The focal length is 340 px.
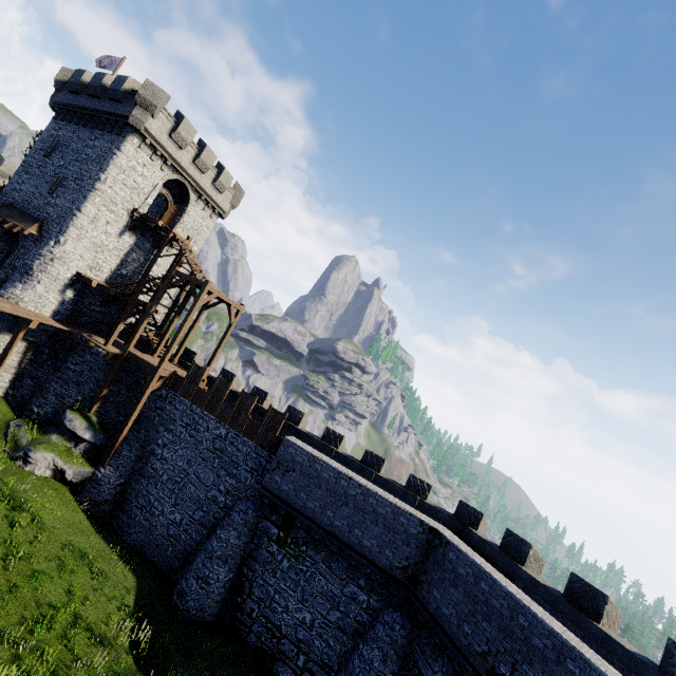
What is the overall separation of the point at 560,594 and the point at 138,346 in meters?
29.7

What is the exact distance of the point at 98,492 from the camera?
18.6 m

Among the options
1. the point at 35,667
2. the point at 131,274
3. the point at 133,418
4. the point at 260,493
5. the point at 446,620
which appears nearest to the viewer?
the point at 35,667

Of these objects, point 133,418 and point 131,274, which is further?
point 131,274

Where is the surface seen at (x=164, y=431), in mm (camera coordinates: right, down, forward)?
(-10281, 5531, 20000)

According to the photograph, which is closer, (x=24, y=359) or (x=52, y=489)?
(x=52, y=489)

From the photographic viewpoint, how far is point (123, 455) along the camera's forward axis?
19.4 meters

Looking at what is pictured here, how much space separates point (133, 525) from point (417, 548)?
1556cm

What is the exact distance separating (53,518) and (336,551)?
13.3 metres

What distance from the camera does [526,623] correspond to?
10336mm

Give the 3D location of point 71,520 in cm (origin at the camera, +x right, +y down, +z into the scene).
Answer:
(-1312, 896, 1662)

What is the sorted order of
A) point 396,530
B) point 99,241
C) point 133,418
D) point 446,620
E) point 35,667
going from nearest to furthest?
point 35,667, point 446,620, point 396,530, point 133,418, point 99,241

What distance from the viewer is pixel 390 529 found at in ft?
48.6

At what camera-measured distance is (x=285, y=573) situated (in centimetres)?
1599

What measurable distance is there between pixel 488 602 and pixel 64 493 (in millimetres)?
20233

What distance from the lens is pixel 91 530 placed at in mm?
16953

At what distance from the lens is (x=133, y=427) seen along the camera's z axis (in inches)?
797

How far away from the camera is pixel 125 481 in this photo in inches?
764

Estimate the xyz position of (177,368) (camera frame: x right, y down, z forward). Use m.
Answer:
(-11.16, 2.10, 23.58)

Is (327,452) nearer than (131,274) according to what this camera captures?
Yes

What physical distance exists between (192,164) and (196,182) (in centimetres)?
137

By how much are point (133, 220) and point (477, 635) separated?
30.6 m

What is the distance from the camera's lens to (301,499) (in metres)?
16.2
